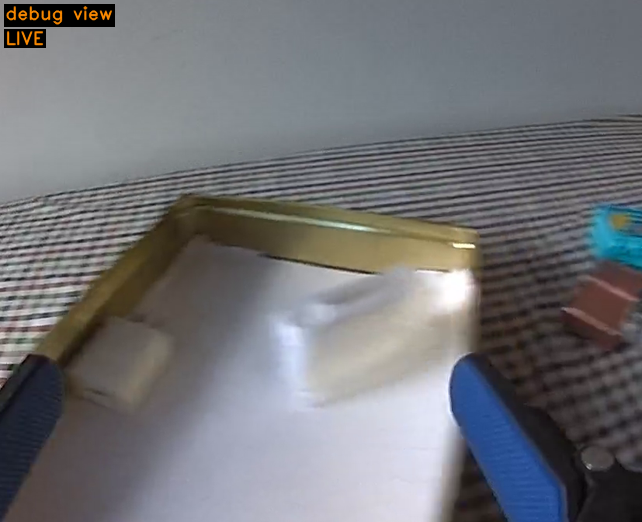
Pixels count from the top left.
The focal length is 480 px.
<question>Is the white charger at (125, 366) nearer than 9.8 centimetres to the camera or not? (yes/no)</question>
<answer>no</answer>
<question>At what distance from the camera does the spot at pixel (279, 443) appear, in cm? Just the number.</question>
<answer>20.8</answer>
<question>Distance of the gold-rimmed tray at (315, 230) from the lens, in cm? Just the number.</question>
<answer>29.8</answer>
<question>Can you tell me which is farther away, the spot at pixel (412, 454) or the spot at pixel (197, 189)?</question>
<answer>spot at pixel (197, 189)</answer>
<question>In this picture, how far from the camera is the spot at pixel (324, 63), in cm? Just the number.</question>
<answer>43.3</answer>
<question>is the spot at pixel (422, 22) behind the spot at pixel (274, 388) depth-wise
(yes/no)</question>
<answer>yes</answer>
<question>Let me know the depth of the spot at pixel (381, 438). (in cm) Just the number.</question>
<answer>20.9</answer>
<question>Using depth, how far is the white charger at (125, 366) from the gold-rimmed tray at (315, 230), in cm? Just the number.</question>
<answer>14.1</answer>
